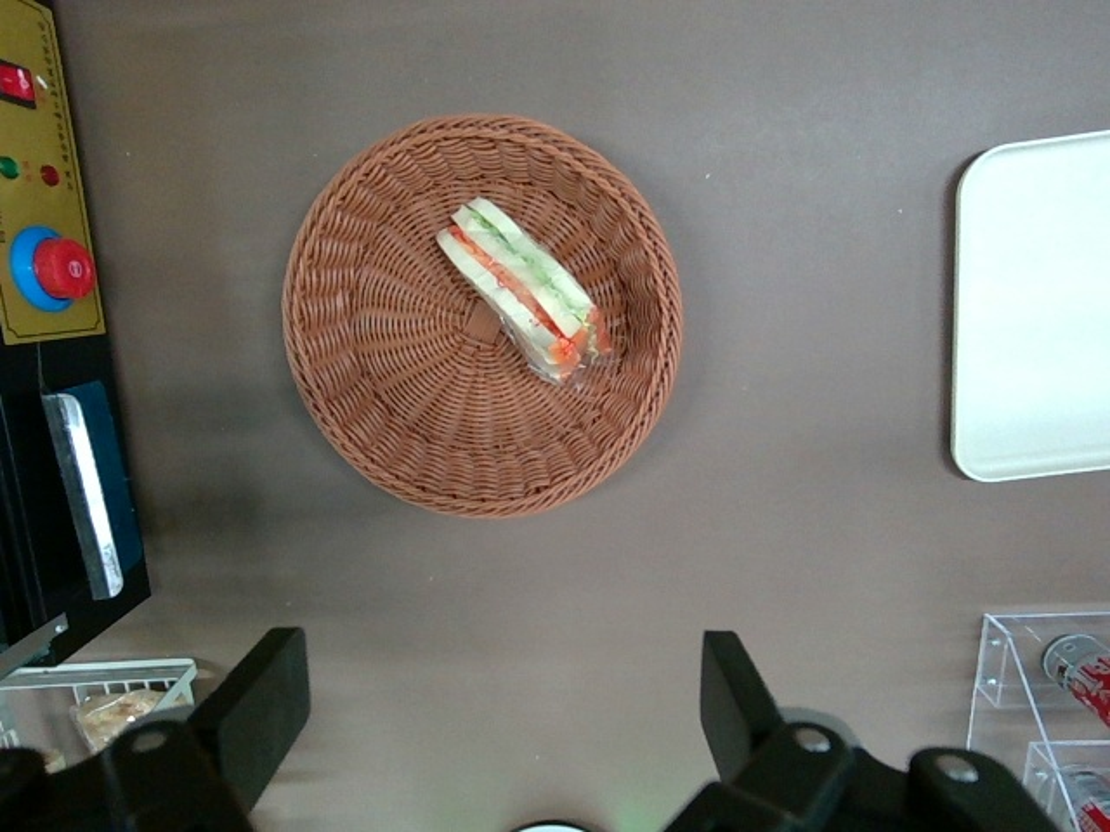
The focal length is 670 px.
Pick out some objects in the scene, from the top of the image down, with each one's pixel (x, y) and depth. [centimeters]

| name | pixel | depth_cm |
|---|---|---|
| wrapped sandwich | [538, 302] | 42.9 |
| brown wicker basket | [406, 373] | 54.2 |
| white tray | [1031, 394] | 54.1 |
| black machine | [71, 559] | 48.3 |
| white wire basket | [68, 685] | 61.0 |
| clear acrylic organizer | [1022, 718] | 62.2 |
| plastic wrapped bread | [99, 720] | 60.0 |

